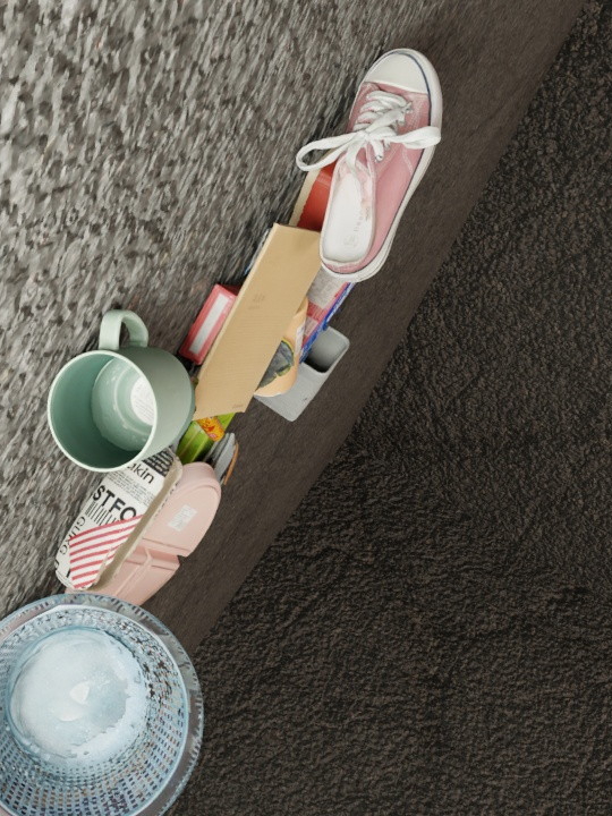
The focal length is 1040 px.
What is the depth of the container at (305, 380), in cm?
140.2
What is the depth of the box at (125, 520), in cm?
100.6
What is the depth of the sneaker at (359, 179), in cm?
97.6
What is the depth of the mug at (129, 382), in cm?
76.1
